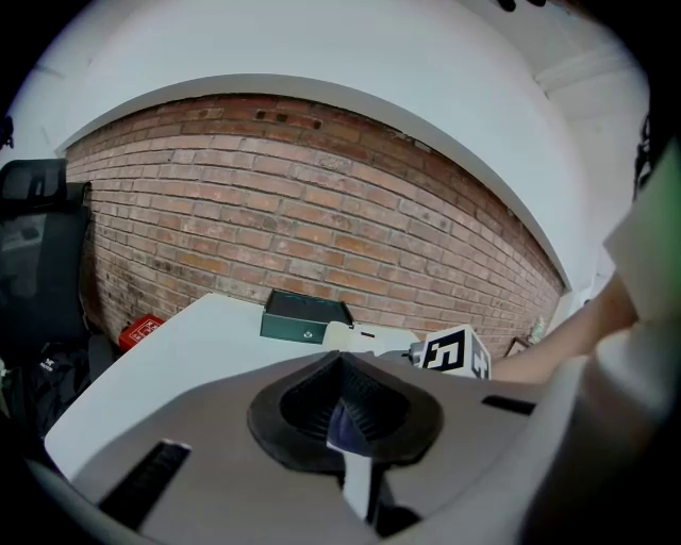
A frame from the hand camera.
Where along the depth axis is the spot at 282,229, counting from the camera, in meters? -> 0.478 meters
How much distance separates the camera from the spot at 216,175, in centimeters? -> 40.2 centimeters
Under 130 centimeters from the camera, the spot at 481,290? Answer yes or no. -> yes
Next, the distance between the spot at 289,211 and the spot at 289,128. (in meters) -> 0.281 meters
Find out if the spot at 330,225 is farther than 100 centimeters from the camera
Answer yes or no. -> no
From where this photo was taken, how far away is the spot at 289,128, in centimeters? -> 39.9 centimeters
